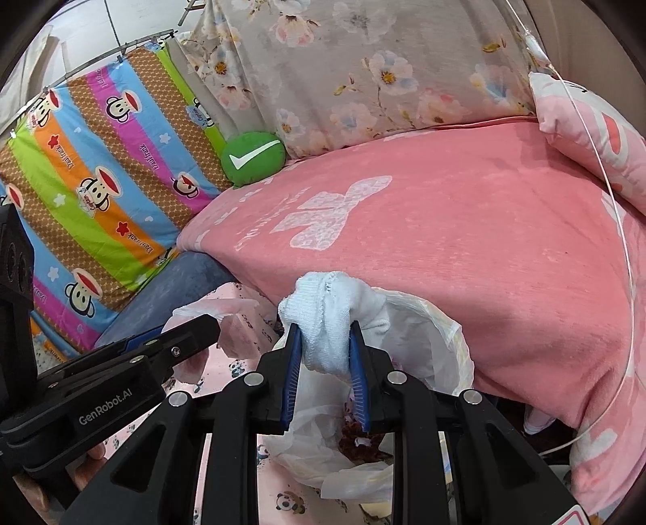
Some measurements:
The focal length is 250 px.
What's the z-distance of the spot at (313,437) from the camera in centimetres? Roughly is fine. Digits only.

28

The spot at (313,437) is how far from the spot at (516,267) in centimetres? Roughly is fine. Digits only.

33

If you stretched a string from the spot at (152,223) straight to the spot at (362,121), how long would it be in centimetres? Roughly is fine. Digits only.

102

